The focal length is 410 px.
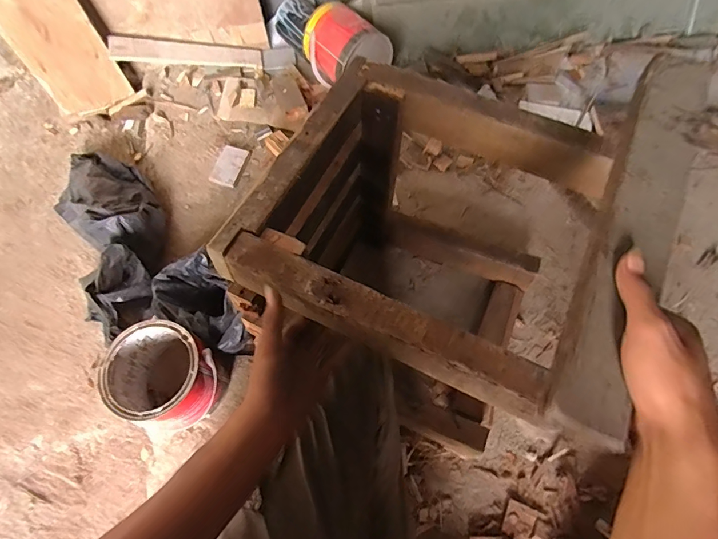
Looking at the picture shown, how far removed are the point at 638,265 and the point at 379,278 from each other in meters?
0.594

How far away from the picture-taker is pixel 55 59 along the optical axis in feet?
3.105

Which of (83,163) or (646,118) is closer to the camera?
(646,118)

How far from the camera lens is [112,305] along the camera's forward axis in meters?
0.733

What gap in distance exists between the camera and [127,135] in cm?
103.3

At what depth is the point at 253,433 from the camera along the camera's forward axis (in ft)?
1.227

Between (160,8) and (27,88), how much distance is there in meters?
0.456

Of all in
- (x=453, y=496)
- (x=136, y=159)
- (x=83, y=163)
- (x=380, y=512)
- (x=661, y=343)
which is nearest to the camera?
(x=661, y=343)

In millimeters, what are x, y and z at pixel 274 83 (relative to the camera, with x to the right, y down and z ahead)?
(-209, -461, 1029)

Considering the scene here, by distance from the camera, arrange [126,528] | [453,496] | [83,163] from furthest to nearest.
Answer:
1. [83,163]
2. [453,496]
3. [126,528]

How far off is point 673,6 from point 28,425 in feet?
5.802

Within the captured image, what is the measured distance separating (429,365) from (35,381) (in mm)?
814

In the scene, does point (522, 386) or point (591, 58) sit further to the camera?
point (591, 58)

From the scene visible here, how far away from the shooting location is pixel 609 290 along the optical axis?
311 mm

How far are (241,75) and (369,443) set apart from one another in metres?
0.951

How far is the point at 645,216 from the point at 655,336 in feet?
0.378

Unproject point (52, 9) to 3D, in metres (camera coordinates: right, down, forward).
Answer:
(-0.646, -0.548, 0.873)

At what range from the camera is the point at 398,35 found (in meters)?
1.033

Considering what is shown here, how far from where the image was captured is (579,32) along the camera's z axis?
3.530 ft

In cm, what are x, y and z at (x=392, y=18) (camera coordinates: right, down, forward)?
(8.2, -61.7, 101.7)

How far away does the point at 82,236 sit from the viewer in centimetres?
91.5

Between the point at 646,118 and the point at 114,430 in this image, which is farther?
the point at 114,430

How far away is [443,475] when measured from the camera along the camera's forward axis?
28.39 inches
